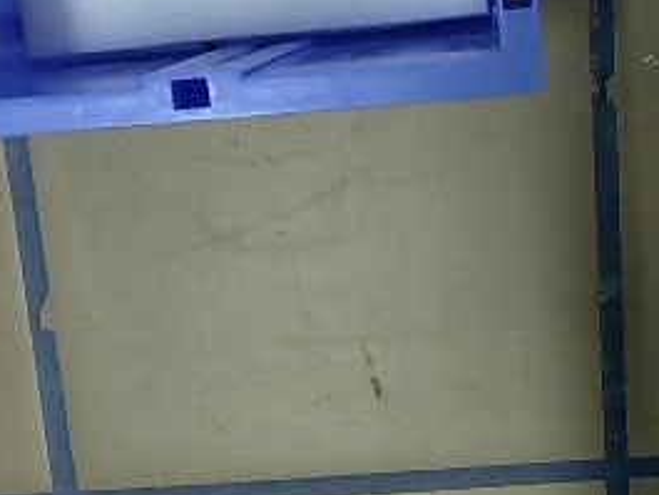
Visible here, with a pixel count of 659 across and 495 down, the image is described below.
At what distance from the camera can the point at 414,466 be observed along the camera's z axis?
508 millimetres

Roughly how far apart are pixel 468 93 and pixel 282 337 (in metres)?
0.20

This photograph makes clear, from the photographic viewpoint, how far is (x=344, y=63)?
0.36 metres

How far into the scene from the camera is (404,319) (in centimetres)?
49.3

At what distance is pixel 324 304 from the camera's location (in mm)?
496

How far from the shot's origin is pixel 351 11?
1.448 feet

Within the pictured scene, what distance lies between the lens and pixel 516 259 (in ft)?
1.57

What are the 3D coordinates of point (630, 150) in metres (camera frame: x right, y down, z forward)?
(0.123, -0.040, 0.460)

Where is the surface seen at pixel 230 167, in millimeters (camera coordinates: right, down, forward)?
(-40, -33, 488)

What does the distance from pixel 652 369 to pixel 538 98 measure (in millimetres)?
127

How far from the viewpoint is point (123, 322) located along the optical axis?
512 mm

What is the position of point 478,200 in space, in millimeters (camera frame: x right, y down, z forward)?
(62, -20, 475)

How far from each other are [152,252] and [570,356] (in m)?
0.18

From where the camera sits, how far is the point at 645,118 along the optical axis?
0.46 m

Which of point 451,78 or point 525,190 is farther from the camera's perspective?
point 525,190

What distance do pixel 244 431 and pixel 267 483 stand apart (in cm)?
2.6

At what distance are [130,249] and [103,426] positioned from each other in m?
0.08

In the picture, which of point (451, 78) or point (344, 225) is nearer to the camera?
point (451, 78)

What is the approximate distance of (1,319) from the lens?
0.52 meters

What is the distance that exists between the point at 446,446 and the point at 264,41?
7.49 inches
